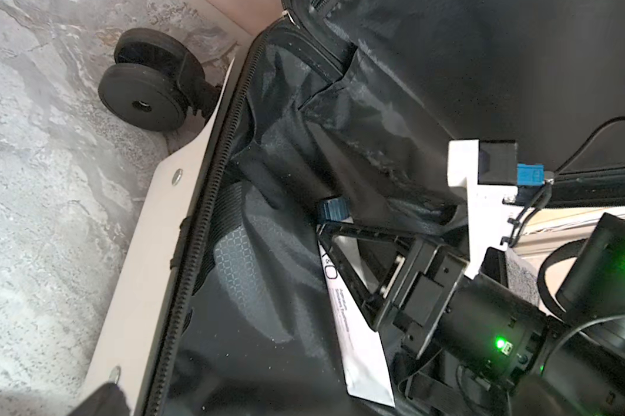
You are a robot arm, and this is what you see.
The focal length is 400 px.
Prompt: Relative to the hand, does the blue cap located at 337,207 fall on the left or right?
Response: Right!

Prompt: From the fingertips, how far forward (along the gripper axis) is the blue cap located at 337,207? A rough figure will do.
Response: Approximately 22 cm.

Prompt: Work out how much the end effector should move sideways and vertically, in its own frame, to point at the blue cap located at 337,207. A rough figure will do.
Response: Right by 2 cm, then down by 8 cm.

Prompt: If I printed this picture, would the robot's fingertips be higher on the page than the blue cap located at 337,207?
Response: No.

